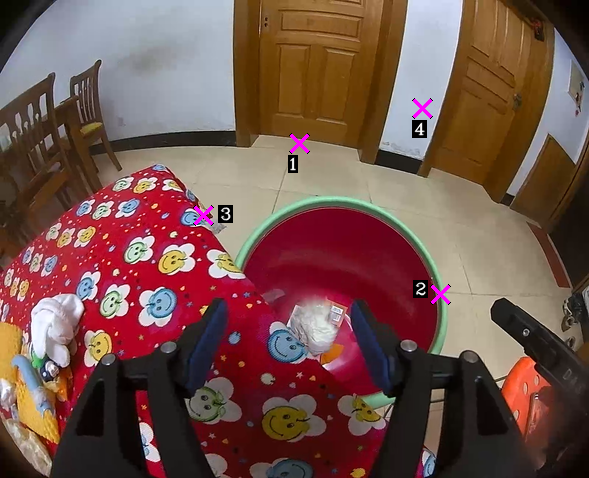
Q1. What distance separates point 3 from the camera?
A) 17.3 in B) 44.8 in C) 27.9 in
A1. A)

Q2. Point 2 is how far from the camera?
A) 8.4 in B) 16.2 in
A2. A)

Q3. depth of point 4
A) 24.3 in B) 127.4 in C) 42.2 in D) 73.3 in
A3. C)

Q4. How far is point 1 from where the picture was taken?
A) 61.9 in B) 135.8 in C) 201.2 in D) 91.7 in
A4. A)

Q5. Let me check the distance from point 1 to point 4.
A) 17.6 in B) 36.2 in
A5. B)

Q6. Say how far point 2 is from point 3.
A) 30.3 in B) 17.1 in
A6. B)

